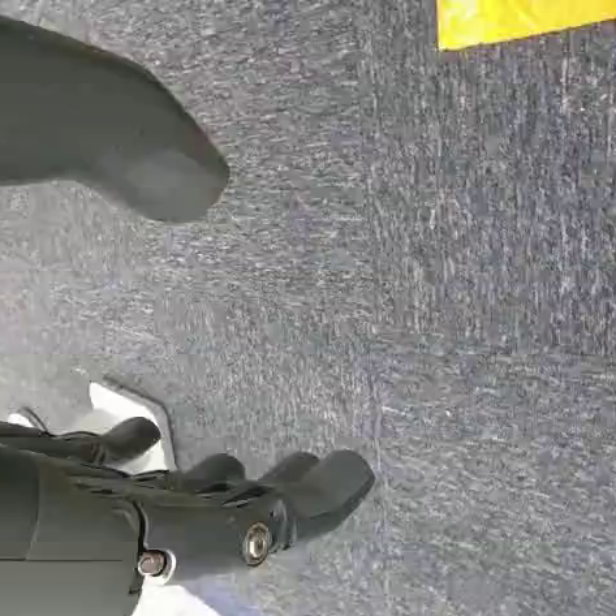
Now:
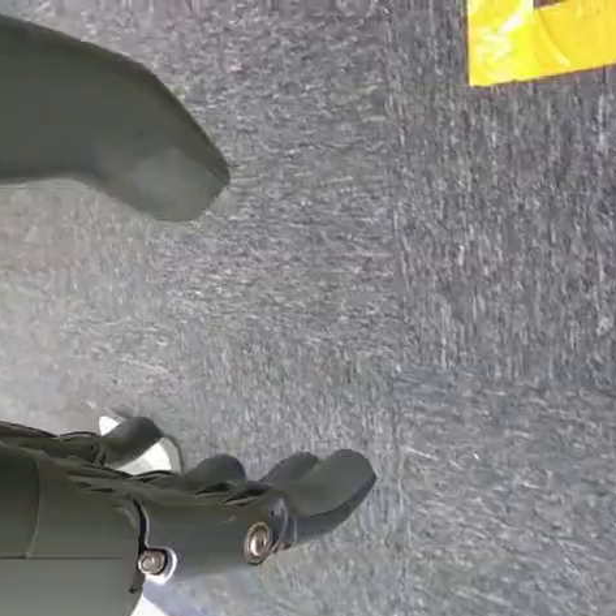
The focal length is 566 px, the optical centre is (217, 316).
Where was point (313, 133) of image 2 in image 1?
[287, 98]
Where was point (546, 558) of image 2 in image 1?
[512, 506]
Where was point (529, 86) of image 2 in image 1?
[496, 49]
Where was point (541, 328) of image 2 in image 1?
[507, 289]
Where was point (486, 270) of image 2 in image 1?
[456, 233]
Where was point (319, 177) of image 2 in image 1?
[295, 143]
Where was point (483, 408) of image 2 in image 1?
[454, 367]
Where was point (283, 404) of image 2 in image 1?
[265, 367]
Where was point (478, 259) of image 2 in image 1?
[448, 223]
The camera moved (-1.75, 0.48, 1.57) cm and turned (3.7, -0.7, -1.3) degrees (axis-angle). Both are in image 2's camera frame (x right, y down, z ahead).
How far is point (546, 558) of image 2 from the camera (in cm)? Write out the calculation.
Same point in image 1: (512, 506)
Lens distortion: small
With the camera's turn undone = (512, 506) rotated by (-3.7, 0.7, 1.3) degrees = (523, 556)
Parallax in x = 523 − 546 = -23 px
Pixels from centre = 523 − 217 = 306 px
Depth = (focal length × move right − pixels from centre × move ahead) / parallax = (566 × (-1.75) − 306 × 1.57) / (-23) = (-990.5 − 480.42) / (-23) = -1470.92 / (-23) = 64.0 cm
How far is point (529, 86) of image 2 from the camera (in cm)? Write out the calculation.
Same point in image 1: (496, 49)
Lens distortion: small
With the camera's turn undone = (496, 49) rotated by (-3.7, 0.7, 1.3) degrees = (502, 97)
Parallax in x = 502 − 529 = -27 px
Pixels from centre = 502 − 217 = 285 px
Depth = (focal length × move right − pixels from centre × move ahead) / parallax = (566 × (-1.75) − 285 × 1.57) / (-27) = (-990.5 − 447.45) / (-27) = -1437.95 / (-27) = 53.3 cm
